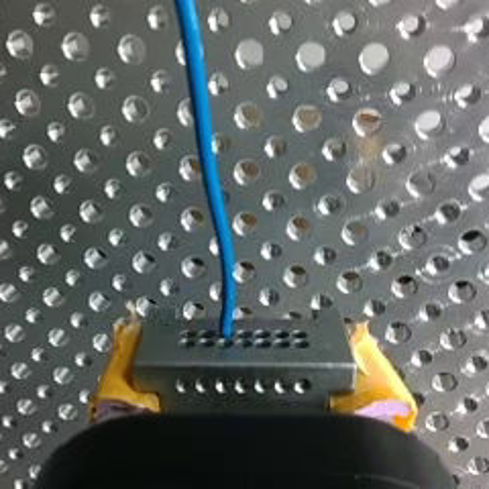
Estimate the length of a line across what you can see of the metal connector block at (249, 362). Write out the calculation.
Real size ≈ 4.3 cm
Endpoints: (135, 361), (353, 363)
Apparent size = sqrt((353 - 135)^2 + (363 - 361)^2) = 218 px
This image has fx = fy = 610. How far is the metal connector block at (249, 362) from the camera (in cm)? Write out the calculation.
Depth = focal length * real size / apparent size = 610 * 4.3 / 218 = 12.0 cm
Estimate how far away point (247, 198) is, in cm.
22.3
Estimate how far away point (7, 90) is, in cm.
22.0
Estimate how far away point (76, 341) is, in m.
0.26
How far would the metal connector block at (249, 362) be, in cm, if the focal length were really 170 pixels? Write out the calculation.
Depth = focal length * real size / apparent size = 170 * 4.3 / 218 = 3.4 cm
